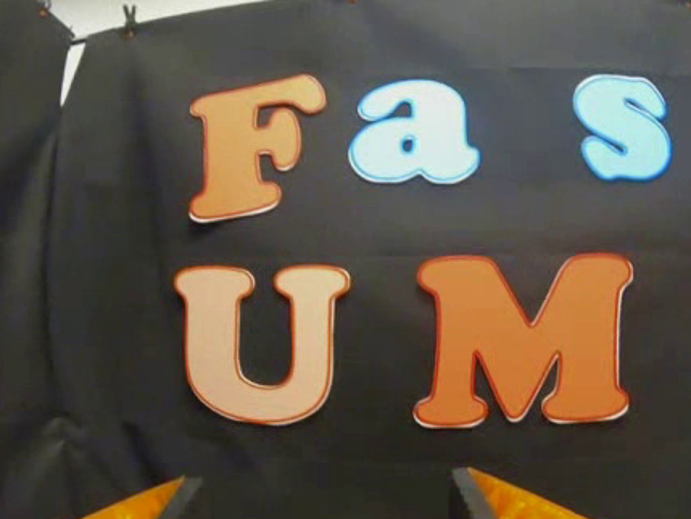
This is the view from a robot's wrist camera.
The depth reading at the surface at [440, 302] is 73 cm.
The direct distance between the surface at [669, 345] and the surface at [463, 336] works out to 33 cm.
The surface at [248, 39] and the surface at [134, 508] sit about 92 cm from each other.
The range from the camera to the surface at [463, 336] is 72 cm.
